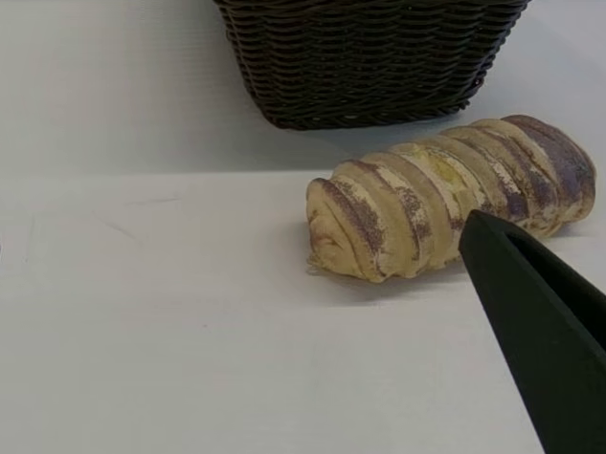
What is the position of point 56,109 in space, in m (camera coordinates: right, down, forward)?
(-0.165, -0.080, 0.397)

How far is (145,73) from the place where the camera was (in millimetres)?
448

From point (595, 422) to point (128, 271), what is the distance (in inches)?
9.04

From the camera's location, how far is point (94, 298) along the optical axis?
10.51 inches

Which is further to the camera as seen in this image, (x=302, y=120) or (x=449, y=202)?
(x=302, y=120)

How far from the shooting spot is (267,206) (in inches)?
13.15

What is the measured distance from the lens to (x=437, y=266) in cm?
29.5

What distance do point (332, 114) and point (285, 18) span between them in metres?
0.078

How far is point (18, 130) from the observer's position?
0.371 meters

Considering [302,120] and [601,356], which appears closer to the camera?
[601,356]

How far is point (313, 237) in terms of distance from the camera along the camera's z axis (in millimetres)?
293

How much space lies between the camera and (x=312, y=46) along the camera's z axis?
0.347 m

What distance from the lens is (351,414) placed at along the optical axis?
0.237 meters

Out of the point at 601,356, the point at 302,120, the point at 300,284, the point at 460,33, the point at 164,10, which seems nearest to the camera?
the point at 601,356

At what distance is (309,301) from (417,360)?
0.172ft

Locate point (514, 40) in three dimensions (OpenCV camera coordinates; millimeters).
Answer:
(167, -150, 544)

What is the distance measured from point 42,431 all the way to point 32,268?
93 millimetres

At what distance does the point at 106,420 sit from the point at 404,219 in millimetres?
151

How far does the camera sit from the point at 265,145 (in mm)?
382

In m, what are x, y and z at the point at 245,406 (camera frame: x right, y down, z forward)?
(-0.022, 0.069, 0.233)

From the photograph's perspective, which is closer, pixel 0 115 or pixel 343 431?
pixel 343 431

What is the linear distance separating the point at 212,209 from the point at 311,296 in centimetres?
7.9

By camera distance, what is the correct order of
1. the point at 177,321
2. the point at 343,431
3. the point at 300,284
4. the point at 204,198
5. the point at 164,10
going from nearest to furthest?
1. the point at 343,431
2. the point at 177,321
3. the point at 300,284
4. the point at 204,198
5. the point at 164,10
